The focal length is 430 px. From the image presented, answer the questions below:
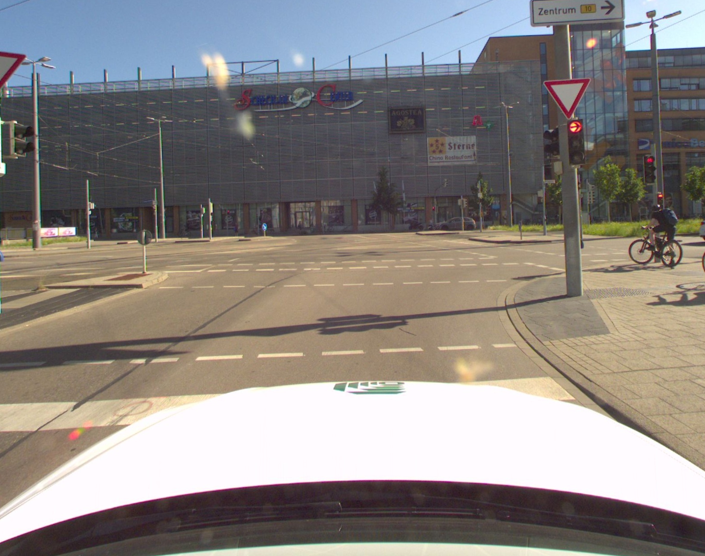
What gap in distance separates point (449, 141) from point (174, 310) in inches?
2289

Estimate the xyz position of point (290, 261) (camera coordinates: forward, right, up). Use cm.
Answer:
(1563, -221, 64)

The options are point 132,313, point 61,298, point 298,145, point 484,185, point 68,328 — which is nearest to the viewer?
point 68,328

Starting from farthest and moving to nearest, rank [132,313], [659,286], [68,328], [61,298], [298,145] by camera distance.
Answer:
1. [298,145]
2. [61,298]
3. [659,286]
4. [132,313]
5. [68,328]

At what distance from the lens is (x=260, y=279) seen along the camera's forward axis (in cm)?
1111

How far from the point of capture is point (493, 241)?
75.5 feet

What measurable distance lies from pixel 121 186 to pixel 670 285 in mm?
70368

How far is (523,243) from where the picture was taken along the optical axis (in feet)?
71.7

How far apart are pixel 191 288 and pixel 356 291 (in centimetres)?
371

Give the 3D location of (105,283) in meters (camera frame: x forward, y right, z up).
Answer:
(10.09, -5.56, -0.09)

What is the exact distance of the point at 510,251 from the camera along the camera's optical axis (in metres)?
17.4

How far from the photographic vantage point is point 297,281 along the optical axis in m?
10.8

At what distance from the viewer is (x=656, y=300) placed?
22.9 ft

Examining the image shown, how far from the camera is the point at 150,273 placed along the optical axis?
38.8 feet

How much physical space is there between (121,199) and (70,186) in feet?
26.4

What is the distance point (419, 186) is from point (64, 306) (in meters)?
56.5

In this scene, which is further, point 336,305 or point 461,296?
point 461,296

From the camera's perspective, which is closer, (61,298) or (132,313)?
(132,313)

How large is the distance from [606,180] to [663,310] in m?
43.0

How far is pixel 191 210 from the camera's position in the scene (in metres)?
65.0

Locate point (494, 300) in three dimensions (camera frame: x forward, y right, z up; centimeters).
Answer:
(813, 265, -39)

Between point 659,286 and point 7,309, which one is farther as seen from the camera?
point 659,286

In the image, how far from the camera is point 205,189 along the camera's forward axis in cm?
6375
